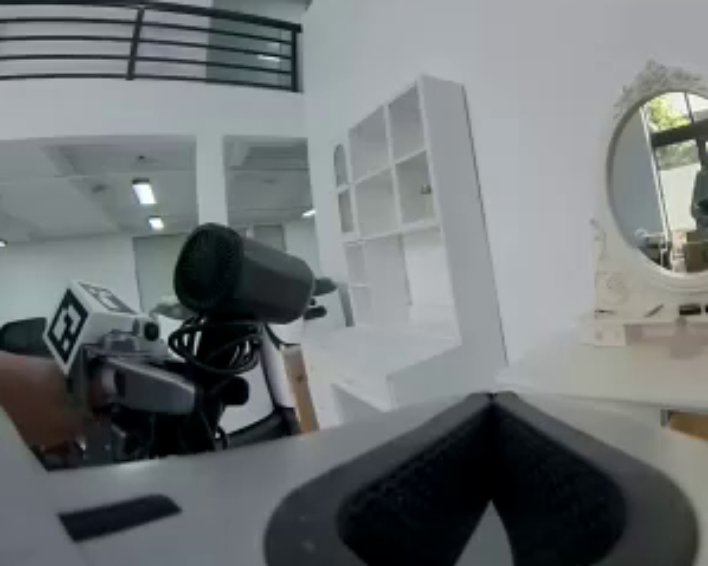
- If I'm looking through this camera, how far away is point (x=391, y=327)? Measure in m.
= 2.0
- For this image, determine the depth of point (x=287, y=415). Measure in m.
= 2.6
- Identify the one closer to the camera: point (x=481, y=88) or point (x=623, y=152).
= point (x=623, y=152)
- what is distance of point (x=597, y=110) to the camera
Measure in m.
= 0.9
